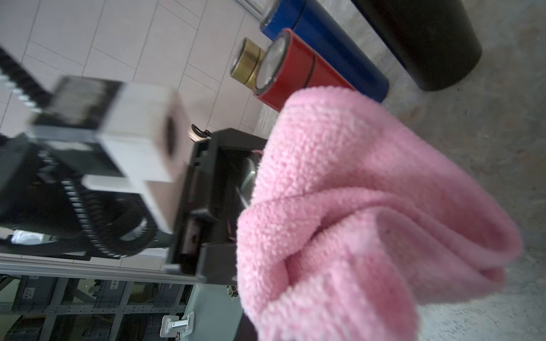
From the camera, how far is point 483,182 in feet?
0.650

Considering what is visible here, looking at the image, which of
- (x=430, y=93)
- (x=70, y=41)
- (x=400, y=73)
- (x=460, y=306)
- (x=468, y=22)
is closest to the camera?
(x=460, y=306)

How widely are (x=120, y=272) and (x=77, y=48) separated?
2.231ft

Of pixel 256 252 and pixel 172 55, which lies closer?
pixel 256 252

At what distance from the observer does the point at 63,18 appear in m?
0.540

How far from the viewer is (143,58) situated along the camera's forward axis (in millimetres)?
636

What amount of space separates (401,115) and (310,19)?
0.601 ft

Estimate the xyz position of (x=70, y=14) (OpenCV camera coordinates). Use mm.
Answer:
(-551, -444, 545)

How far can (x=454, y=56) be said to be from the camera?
22.4cm

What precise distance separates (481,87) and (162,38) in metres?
0.812

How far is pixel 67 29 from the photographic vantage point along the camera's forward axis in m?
0.549

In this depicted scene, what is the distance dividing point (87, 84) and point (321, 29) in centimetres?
27.6

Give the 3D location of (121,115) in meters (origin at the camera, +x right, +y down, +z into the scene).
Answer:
(-0.051, -0.022, 0.068)

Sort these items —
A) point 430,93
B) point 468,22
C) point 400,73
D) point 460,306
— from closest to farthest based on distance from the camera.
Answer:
point 460,306 < point 468,22 < point 430,93 < point 400,73

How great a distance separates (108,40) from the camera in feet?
1.937

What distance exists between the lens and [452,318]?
192 millimetres

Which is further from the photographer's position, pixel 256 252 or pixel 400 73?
pixel 400 73

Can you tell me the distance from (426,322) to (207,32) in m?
0.904

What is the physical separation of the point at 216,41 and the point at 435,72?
723 mm

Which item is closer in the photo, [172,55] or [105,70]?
[105,70]

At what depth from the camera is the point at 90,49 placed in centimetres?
57.7

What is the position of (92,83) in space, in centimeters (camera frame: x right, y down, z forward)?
(-6.6, -3.5, 7.3)

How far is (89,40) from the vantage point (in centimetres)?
57.1
